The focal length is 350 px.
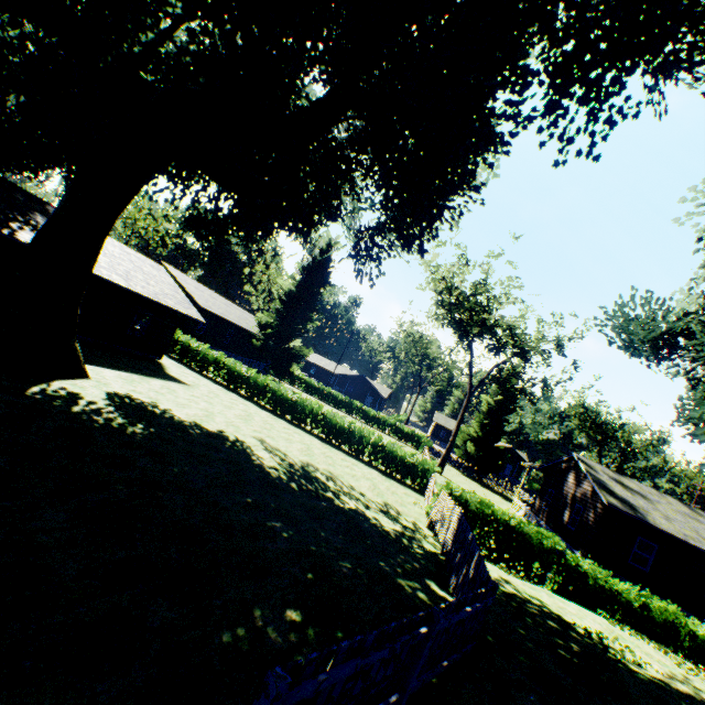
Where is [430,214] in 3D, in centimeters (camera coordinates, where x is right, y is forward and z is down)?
(311, 1413, -554)

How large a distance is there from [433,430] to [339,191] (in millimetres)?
70025

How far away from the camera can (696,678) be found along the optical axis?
8531mm

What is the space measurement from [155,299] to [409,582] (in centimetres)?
1954

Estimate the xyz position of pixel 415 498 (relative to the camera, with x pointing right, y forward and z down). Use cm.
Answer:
(355, 1973, 817)

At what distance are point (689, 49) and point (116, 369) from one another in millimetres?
20903

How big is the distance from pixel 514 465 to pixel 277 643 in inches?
3189

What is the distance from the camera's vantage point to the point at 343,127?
17.1 meters

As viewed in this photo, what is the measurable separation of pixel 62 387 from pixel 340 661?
504 inches

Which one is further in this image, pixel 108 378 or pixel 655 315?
pixel 655 315

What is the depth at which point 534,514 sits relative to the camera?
2872 centimetres

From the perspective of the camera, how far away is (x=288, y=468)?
1431cm

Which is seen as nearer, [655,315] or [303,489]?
[303,489]

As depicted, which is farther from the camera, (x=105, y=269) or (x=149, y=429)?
(x=105, y=269)

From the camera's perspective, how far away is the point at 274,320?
145 feet

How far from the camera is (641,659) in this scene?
26.9ft

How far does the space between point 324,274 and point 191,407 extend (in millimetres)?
31156

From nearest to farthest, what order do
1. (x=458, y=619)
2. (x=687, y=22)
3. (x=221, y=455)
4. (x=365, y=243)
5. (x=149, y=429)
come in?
1. (x=458, y=619)
2. (x=687, y=22)
3. (x=149, y=429)
4. (x=221, y=455)
5. (x=365, y=243)

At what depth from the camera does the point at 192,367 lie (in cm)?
2675

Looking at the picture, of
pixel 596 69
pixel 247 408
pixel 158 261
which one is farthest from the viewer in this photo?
pixel 158 261

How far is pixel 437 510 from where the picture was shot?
1420cm

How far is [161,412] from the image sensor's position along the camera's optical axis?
44.9ft

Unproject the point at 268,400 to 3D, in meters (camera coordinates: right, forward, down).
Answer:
(-5.98, 25.03, 3.40)
